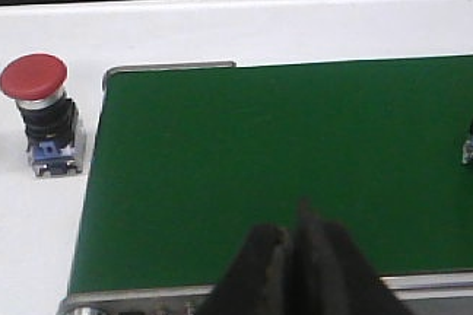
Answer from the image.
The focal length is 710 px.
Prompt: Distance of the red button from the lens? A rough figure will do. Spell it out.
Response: Forty-two centimetres.

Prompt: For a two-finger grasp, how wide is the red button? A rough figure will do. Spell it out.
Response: Four centimetres.

